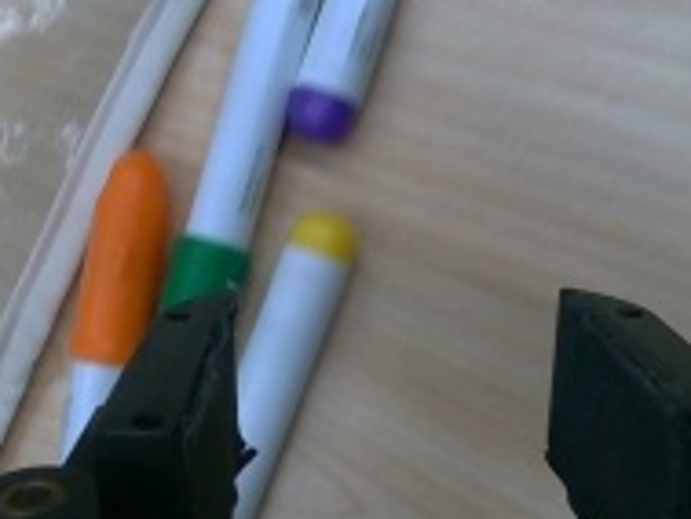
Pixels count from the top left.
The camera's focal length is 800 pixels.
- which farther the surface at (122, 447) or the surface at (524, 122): the surface at (524, 122)
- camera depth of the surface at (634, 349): 0.084 metres
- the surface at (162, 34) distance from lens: 0.186 metres
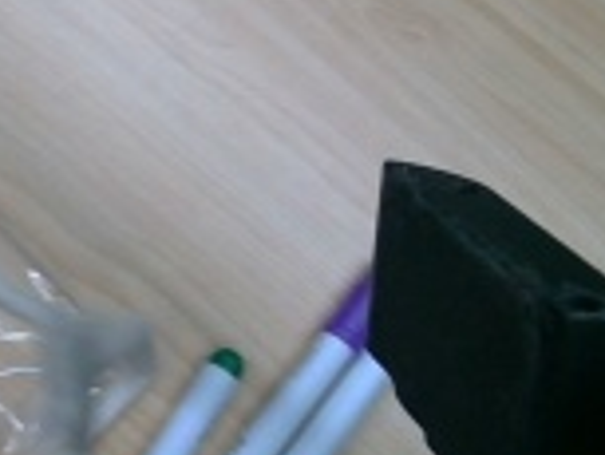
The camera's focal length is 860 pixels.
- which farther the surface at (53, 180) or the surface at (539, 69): the surface at (539, 69)
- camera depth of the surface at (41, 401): 0.324 metres
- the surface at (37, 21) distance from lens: 0.364 metres
